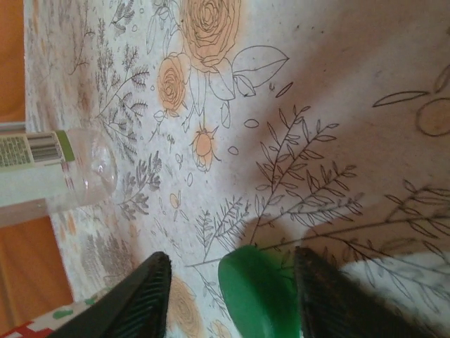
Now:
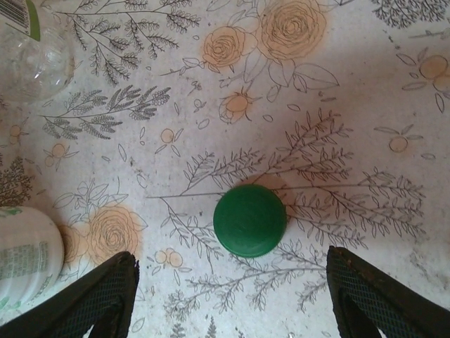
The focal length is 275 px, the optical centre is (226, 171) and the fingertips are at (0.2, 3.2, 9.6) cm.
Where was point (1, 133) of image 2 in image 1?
[110, 223]
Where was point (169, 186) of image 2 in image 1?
[194, 253]
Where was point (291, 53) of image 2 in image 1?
[220, 49]
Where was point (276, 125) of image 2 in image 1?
[244, 157]
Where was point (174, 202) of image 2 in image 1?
[203, 270]
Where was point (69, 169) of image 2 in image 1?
[142, 245]
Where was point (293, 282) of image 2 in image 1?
out of view
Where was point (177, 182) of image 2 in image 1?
[197, 248]
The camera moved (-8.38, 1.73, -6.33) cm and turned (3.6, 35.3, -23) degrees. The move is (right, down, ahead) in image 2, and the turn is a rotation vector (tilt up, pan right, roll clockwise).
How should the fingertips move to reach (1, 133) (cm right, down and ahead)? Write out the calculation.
Same point in image 1: (110, 223)
Lens distortion: small
Corrected for the turn = (110, 223) rotated by (-3.6, -35.3, 23) degrees = (-249, 147)
Parallax in x = -249 - 1 = -250 px
Pixels from centre = -249 - 226 = -475 px
Depth = (focal length * move right - pixels from centre * move ahead) / parallax = (275 * (-8.38) - (-475) * (-6.33)) / (-250) = (-2304.5 - 3006.75) / (-250) = -5311.25 / (-250) = 21.2 cm
Right of the camera ~ -17.6 cm
Down from the camera ~ -3.0 cm
Offset = (right, down, depth) - fingertips = (-17.6, -3.0, 21.2) - (0.2, 3.2, 9.6) = (-17.8, -6.2, 11.6) cm
If I closed now, would that point be between the fingertips? no
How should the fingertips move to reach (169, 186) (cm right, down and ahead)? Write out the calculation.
Same point in image 1: (194, 253)
Lens distortion: small
Corrected for the turn = (194, 253) rotated by (-3.6, -35.3, 23) degrees = (-74, 237)
Parallax in x = -74 - 169 = -243 px
Pixels from centre = -74 - 226 = -300 px
Depth = (focal length * move right - pixels from centre * move ahead) / parallax = (275 * (-8.38) - (-300) * (-6.33)) / (-243) = (-2304.5 - 1899) / (-243) = -4203.5 / (-243) = 17.3 cm
Right of the camera = (x - centre x) * depth / focal length = (169 - 226) * 17.3 / 275 = -3.6 cm
Down from the camera = (y - centre y) * depth / focal length = (186 - 171) * 17.3 / 275 = 0.9 cm
Offset = (right, down, depth) - fingertips = (-3.6, 0.9, 17.3) - (0.2, 3.2, 9.6) = (-3.8, -2.3, 7.7) cm
If I closed now, would that point be between the fingertips? no
